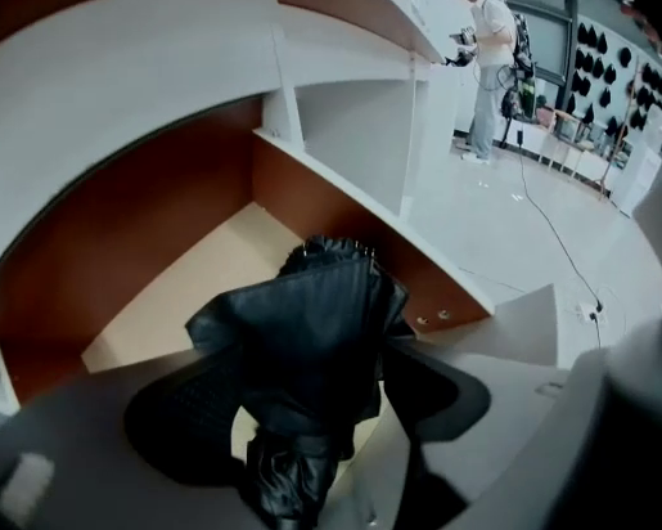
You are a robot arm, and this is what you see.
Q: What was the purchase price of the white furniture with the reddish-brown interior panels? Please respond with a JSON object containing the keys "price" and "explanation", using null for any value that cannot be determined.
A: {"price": null, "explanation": "The purchase price of the furniture cannot be determined from the photo."}
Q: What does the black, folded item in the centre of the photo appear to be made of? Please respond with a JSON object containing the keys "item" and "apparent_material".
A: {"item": "black folded item", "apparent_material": "leather or a leather-like material"}
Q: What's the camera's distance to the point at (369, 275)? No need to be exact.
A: Around 10 cm.
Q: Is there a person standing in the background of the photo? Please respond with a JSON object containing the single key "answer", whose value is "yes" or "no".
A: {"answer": "yes"}
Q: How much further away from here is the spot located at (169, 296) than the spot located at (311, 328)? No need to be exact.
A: Around 6 cm.
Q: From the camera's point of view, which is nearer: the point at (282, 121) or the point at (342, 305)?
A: The point at (342, 305).
